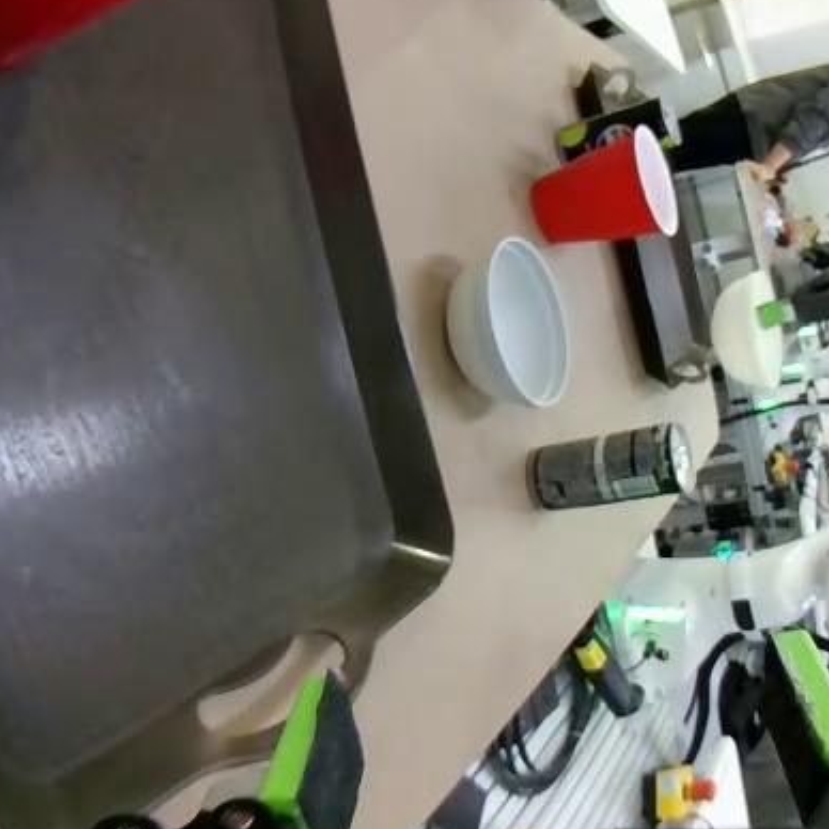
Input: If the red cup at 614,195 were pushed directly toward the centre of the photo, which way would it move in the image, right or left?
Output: left
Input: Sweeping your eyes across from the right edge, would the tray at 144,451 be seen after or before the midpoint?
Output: after
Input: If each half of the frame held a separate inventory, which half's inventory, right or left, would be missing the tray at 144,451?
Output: right
